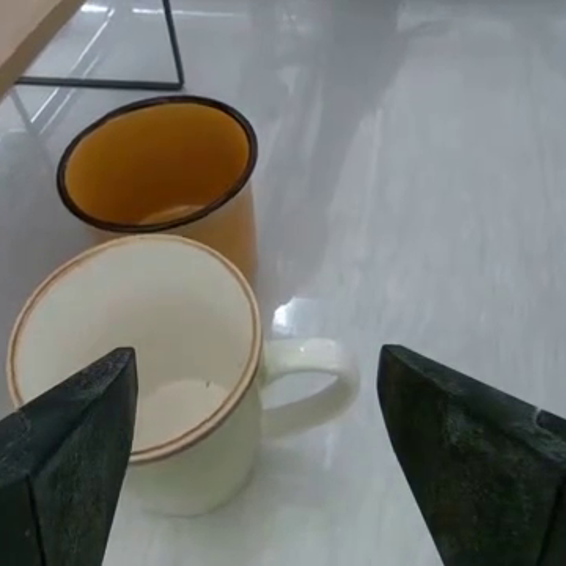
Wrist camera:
Query: Would the amber mug @ <156, 165> lead if the cream mug @ <150, 293> and the amber mug @ <156, 165> got reeled in toward the camera together?
Result: No
Query: To close the horizontal gap between the amber mug @ <156, 165> and the gripper by moving only the gripper, should it be shifted left or right?
Result: Left
Query: Would the cream mug @ <150, 293> be in the half of this photo touching the neighbouring image if the neighbour went on the left?
Result: Yes
